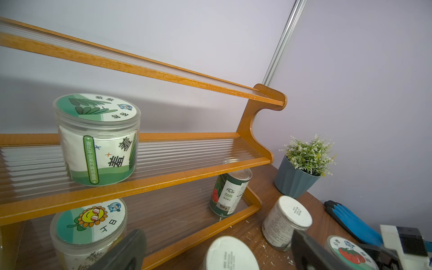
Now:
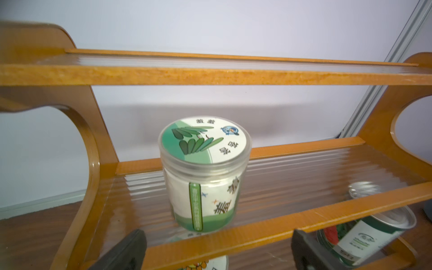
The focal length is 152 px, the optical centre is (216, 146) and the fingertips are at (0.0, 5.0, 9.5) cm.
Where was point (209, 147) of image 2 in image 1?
[103, 113]
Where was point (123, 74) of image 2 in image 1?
[19, 41]
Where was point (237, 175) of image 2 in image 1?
[128, 135]
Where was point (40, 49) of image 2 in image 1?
out of view
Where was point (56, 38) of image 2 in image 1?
out of view
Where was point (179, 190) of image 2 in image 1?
[74, 144]
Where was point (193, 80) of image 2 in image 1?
[84, 60]
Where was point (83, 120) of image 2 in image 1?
out of view
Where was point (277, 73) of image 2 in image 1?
[149, 70]
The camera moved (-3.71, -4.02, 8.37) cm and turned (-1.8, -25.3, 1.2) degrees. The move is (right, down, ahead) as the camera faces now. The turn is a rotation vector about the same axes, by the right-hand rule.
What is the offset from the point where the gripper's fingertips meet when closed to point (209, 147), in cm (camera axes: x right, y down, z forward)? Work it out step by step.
Same point in image 1: (103, 113)
Lens distortion: small
With the camera's turn undone = (103, 113) rotated by (1.8, 25.3, -1.2) degrees = (185, 116)
Disparity in y = 116 - 147 = -31 px
Pixels from centre = 116 - 146 = -30 px
Depth = (focal length * move down - pixels from centre * move ahead) / disparity = (152 * (-4.02) - (-30) * 8.37) / (-31) = (-611.04 - (-251.1)) / (-31) = -359.94 / (-31) = 11.6 cm
Right of the camera = (x - centre x) * depth / focal length = (209 - 216) * 11.6 / 152 = -0.5 cm
Down from the camera = (y - centre y) * depth / focal length = (147 - 146) * 11.6 / 152 = 0.1 cm
Offset = (right, down, depth) - fingertips = (-0.5, 0.1, 11.6) - (0.0, 5.0, 9.5) = (-0.5, -4.9, 2.1) cm
If I closed now, would that point be between the fingertips? no
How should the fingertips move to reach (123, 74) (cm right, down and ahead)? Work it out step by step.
Same point in image 1: (19, 41)
Lens distortion: small, but non-square pixels can throw off triangulation
Estimated depth ~ 7.9 cm
Right of the camera ~ -4.8 cm
Down from the camera ~ -3.5 cm
Offset = (right, down, depth) - fingertips = (-4.8, -3.5, 7.9) - (0.0, 5.0, 9.5) = (-4.8, -8.5, -1.6) cm
If I closed now, would that point be between the fingertips? no
